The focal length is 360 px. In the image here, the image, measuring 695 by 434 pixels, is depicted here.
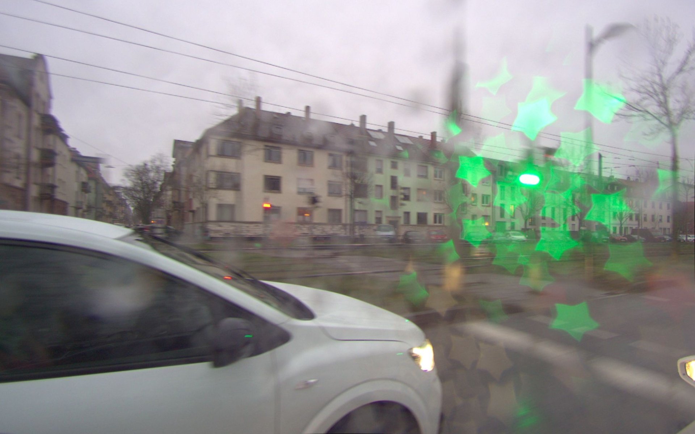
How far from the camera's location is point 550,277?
9.85 metres

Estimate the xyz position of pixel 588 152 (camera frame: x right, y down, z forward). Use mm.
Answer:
(6330, -1728, 9456)

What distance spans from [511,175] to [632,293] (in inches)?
147

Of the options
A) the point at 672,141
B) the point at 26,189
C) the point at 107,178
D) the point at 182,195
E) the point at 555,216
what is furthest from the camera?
the point at 555,216

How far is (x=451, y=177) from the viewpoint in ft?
22.5

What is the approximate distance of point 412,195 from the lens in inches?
1897

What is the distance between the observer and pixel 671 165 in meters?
13.3

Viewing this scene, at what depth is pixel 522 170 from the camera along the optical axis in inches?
311

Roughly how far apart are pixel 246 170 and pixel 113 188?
82.3 feet

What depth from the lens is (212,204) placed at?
115ft

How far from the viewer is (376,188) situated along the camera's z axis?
1789 inches

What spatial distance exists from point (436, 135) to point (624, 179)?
133 feet

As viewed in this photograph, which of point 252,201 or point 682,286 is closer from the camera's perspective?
point 682,286

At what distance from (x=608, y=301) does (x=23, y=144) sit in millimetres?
43615

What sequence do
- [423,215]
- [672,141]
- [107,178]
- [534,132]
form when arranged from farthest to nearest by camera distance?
[423,215] → [672,141] → [107,178] → [534,132]

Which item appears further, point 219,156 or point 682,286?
point 219,156

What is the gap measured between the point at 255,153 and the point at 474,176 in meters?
33.6

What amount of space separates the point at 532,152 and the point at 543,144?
10.7 inches

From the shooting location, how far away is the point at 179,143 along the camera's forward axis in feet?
211

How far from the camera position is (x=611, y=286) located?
28.2ft

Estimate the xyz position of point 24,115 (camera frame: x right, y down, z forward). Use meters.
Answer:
(-29.56, -9.10, 32.35)

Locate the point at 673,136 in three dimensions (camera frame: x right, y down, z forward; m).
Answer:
(12.21, -3.02, 13.46)

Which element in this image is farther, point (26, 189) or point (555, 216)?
point (555, 216)
